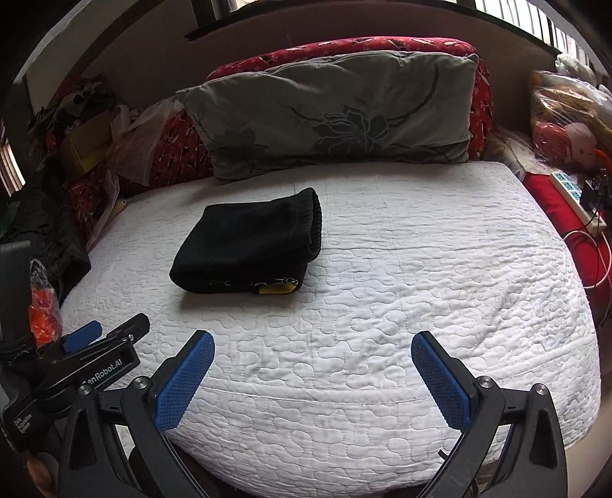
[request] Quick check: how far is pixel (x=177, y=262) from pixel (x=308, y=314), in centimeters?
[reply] ~18.6 centimeters
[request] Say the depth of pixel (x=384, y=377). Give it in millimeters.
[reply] ~212 millimeters
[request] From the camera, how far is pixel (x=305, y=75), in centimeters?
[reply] ~35.1 centimeters
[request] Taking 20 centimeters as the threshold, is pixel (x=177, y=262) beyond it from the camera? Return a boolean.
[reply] true
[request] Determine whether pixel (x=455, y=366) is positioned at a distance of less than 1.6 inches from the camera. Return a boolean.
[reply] false
